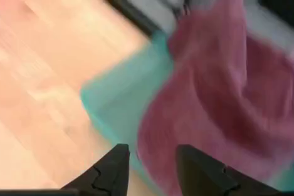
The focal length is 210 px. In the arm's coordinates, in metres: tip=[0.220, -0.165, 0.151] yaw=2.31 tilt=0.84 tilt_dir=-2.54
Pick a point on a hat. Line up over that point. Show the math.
Hat: at (225, 112)
Going straight down, the gripper lands at: (122, 187)
Gap right in the image ≈ 0.105 m
Gap up in the image ≈ 0.071 m
Image right, in the arm's axes = (cos(yaw), sin(yaw)) = (cos(2.31), sin(2.31)) = (-0.674, 0.739)
Image up, in the arm's axes = (-sin(yaw), cos(yaw)) = (-0.739, -0.674)
Move = gap right × image right + gap up × image up = 0.105 × (-0.674, 0.739) + 0.071 × (-0.739, -0.674) = (-0.123, 0.030) m
Goal = tip + move = (0.220, -0.165) + (-0.123, 0.030) = (0.097, -0.135) m
Distance to move = √((-0.123)² + 0.030²) = 0.127 m
Already lined up (within 0.02 m)? 0.127 ≥ 0.02, so no
